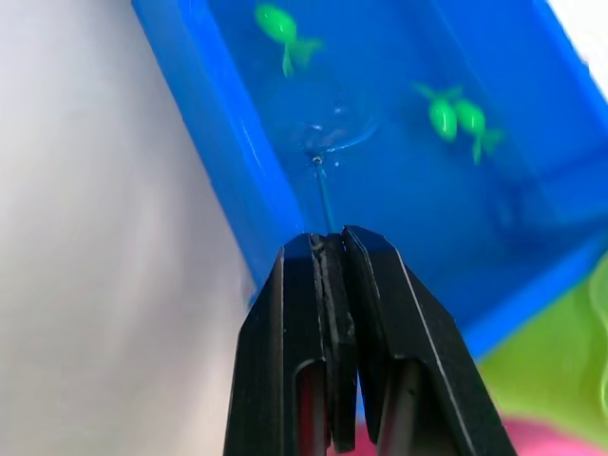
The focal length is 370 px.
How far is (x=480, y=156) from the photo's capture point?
21.0 cm

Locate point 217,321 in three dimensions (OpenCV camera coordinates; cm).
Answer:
(-3.8, 4.2, 16.3)

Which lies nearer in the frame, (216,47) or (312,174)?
(216,47)

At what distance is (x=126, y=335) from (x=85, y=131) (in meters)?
0.093

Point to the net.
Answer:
(334, 130)

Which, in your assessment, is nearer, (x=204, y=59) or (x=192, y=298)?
(x=204, y=59)

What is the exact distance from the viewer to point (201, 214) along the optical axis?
17.4 centimetres

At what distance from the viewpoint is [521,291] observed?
0.133 metres

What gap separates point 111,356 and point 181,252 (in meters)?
0.050

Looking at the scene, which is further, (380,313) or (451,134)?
(451,134)

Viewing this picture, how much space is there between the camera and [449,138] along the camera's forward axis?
0.206 metres

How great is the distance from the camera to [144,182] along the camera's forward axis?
0.170 meters

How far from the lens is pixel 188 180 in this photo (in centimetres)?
17.6

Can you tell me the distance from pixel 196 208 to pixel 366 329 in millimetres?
127

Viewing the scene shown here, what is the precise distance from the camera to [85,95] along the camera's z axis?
0.172 m

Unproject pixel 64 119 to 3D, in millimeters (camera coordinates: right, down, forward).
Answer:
(-108, -48, 167)

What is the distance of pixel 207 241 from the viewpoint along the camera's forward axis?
171mm

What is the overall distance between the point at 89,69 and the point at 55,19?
0.030m
